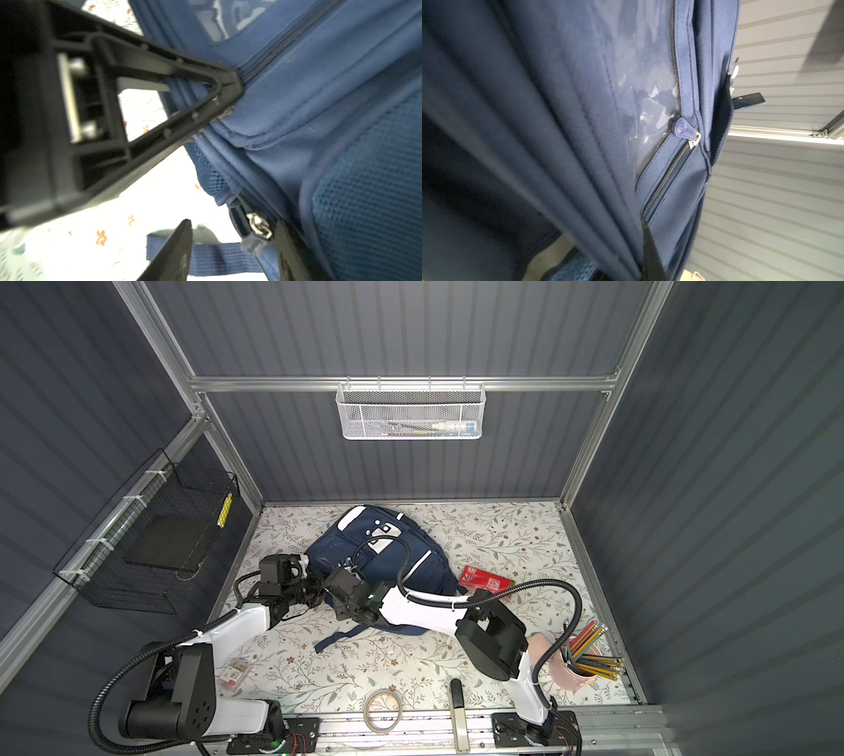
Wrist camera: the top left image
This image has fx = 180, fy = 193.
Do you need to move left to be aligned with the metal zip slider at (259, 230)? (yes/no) No
